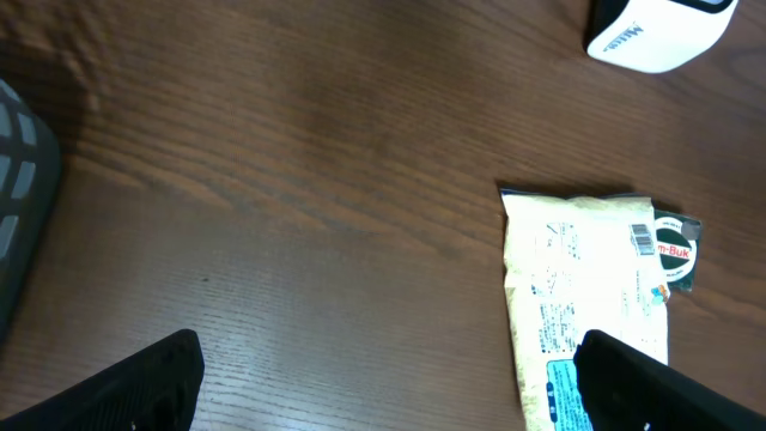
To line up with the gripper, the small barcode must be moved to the left in this image.
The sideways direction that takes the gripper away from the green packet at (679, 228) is left.
